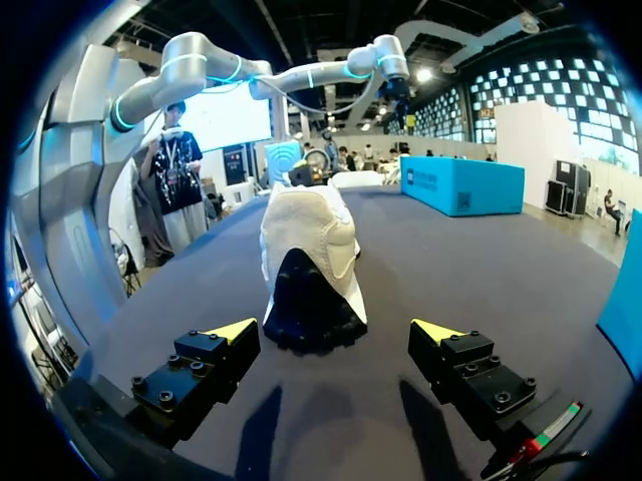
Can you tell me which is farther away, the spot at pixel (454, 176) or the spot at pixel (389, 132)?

It would be the spot at pixel (389, 132).

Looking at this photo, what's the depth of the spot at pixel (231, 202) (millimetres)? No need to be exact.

The camera is 4397 millimeters from the spot at pixel (231, 202).

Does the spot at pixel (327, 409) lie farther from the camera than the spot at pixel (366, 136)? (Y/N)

N

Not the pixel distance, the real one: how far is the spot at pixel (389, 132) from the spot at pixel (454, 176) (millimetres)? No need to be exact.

Around 6757 millimeters.

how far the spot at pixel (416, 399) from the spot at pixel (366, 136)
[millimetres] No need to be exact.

~6491 millimeters

